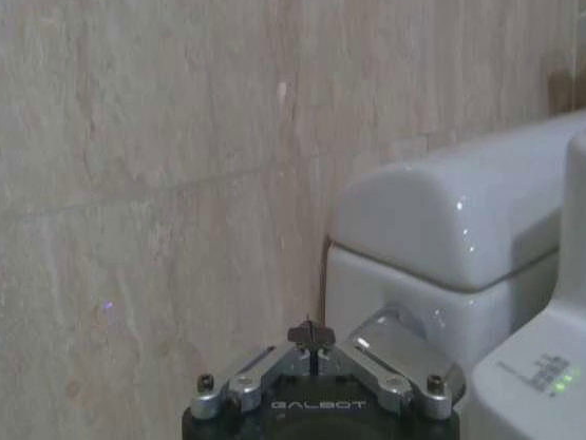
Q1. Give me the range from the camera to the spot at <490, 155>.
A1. 26.3 centimetres

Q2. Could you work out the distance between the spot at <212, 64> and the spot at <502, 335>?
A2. 27.0 centimetres

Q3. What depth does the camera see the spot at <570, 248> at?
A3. 19.3 centimetres

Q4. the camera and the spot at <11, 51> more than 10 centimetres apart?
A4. yes

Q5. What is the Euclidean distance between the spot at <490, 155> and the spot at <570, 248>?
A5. 8.6 centimetres

